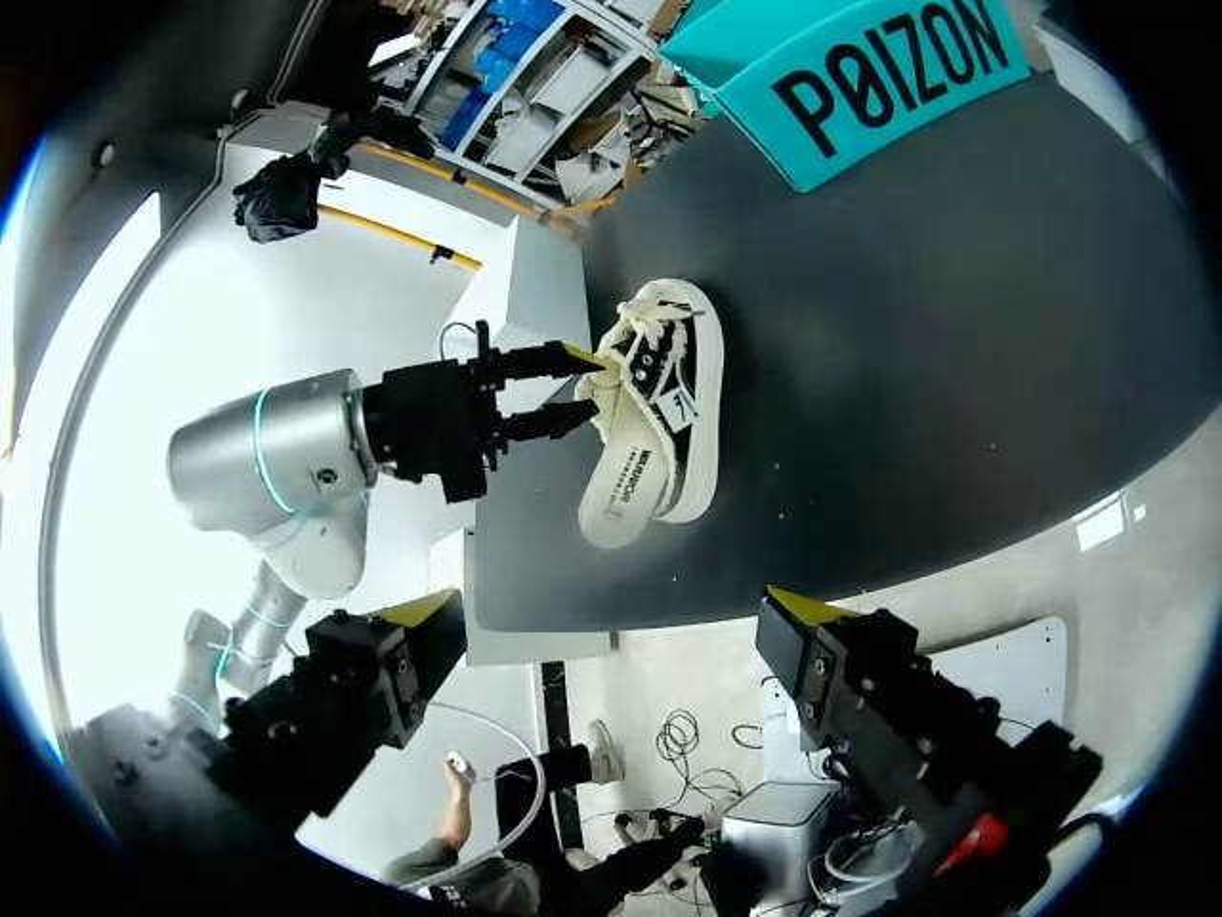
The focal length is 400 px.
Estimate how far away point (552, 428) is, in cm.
33.6
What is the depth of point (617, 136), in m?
1.752
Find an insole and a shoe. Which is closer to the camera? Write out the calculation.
Insole: at (625, 488), depth ≈ 33.8 cm
Shoe: at (604, 755), depth ≈ 124.1 cm
Compare the depths: 33.8 < 124.1
Answer: insole
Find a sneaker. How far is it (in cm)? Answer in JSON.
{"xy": [655, 392], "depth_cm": 33.9}
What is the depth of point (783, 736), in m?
0.765
